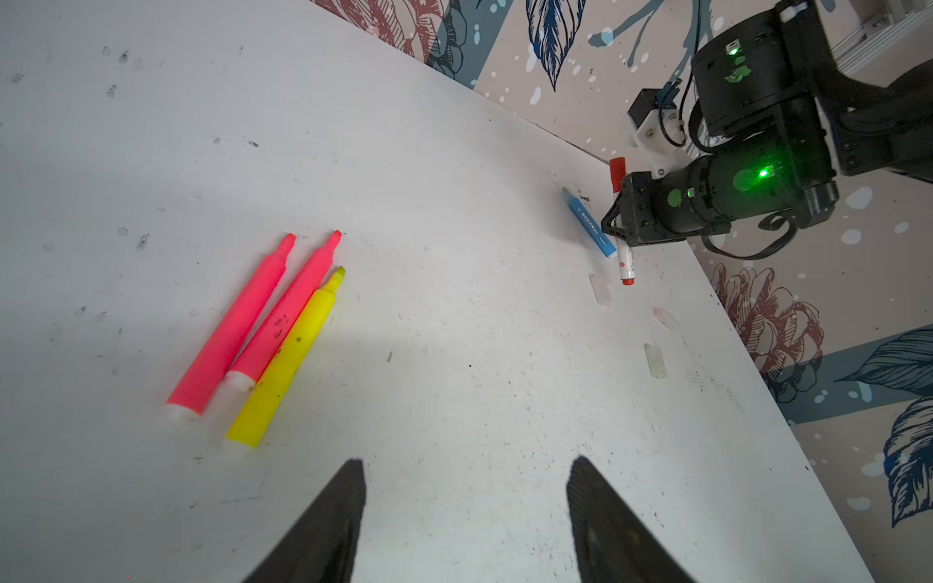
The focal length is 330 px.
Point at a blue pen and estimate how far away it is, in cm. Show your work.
Position in the image: (591, 225)
Edge pixels: (563, 188), (613, 255)
Size in pixels = sqrt((613 - 563)^2 + (255 - 188)^2) = 84 px
Physical size: about 12.2 cm
Distance = focal length * physical size / size in pixels = 330 * 12.2 / 84 = 47.9 cm
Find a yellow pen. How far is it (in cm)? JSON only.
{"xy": [257, 414], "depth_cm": 16.9}
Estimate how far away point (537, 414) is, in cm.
28.1
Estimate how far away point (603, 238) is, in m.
0.479
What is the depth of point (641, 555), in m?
0.060
